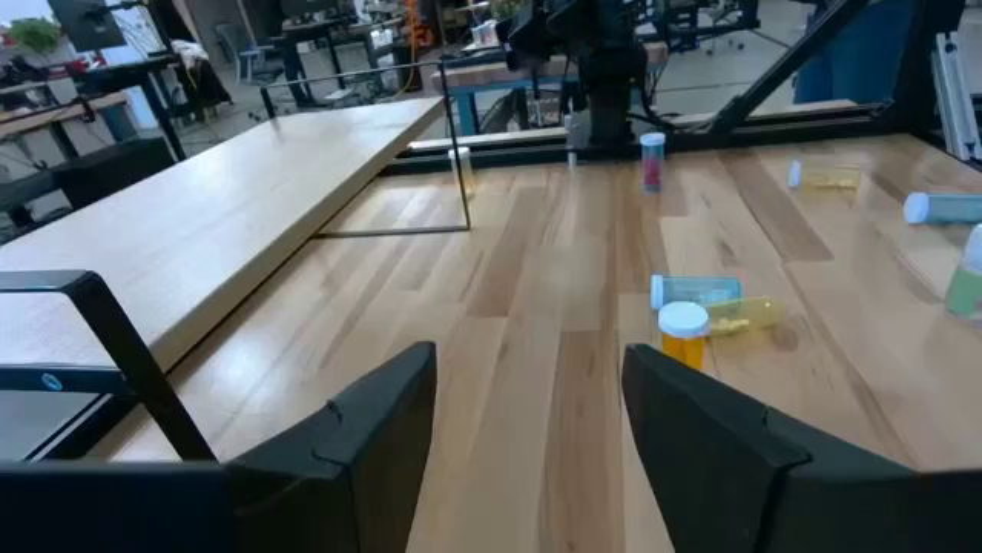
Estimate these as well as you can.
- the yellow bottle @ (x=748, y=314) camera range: 14 inches
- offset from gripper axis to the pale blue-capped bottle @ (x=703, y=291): 6 inches to the right, 3 inches down
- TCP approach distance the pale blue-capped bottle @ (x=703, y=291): 10 inches
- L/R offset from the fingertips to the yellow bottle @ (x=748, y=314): 7 inches to the right
